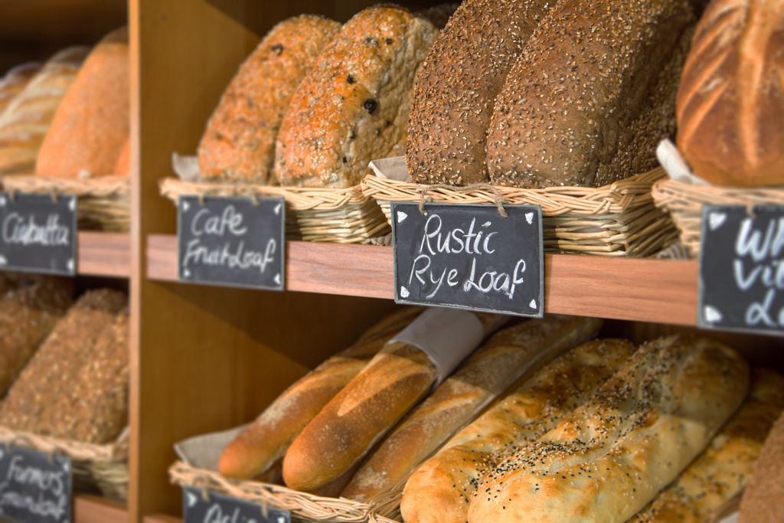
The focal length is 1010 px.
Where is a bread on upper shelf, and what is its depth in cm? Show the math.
Position in the image: (92, 116)
Opposite edges: (66, 176), (126, 27)
Apparent size = √((126 - 66)² + (176 - 27)²) = 161 px
True size ≈ 20.1 cm
Distance from the camera = focal length × true size / apparent size = 1010 × 20.1 / 161 = 126.1 cm
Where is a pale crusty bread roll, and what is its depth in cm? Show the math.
Position in the image: (467, 397)
Opposite edges: (343, 496), (589, 318)
Apparent size = √((589 - 343)² + (496 - 318)²) = 304 px
True size ≈ 31.9 cm
Distance from the camera = focal length × true size / apparent size = 1010 × 31.9 / 304 = 106.0 cm
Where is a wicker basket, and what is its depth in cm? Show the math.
Position in the image: (562, 213)
Opposite edges: (362, 187), (675, 229)
Apparent size = √((675 - 362)² + (229 - 187)²) = 316 px
True size ≈ 26.7 cm
Distance from the camera = focal length × true size / apparent size = 1010 × 26.7 / 316 = 85.3 cm
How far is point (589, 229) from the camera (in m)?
0.856
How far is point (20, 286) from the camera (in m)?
1.421
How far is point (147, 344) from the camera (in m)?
1.126
